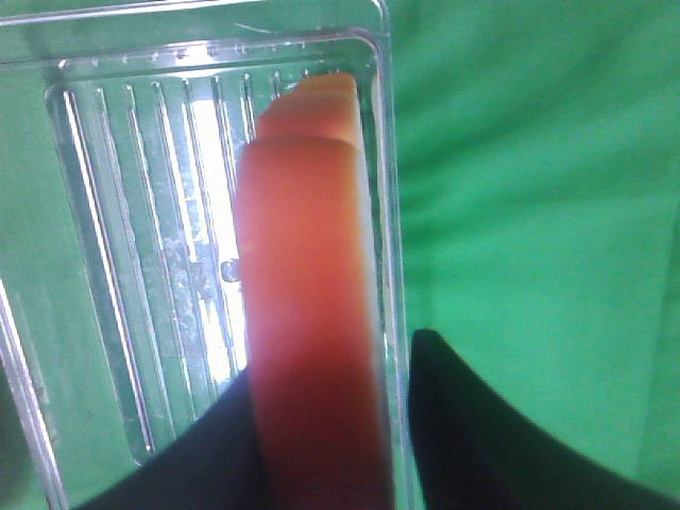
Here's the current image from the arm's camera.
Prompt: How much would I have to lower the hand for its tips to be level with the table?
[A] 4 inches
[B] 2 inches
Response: A

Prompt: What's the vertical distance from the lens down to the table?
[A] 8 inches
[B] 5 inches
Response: A

